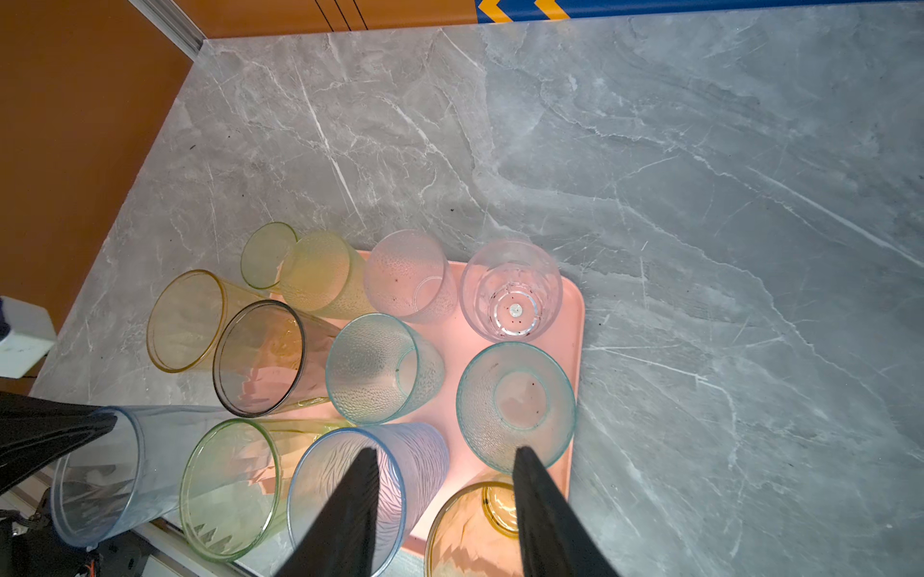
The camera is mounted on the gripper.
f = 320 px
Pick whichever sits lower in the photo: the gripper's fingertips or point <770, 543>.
In the photo, point <770, 543> appears lower than the gripper's fingertips.
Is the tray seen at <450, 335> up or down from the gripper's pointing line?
In the gripper's own frame, pointing straight at the tray seen at <450, 335> requires the gripper to move down.
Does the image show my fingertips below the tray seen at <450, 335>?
Yes.
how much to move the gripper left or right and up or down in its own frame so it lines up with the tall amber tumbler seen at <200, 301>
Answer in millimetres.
It's 226 millimetres to the left and 55 millimetres down.
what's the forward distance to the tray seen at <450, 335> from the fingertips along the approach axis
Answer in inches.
9.2 inches.
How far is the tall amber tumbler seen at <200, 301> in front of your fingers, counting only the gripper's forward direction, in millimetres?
Still 186 millimetres.
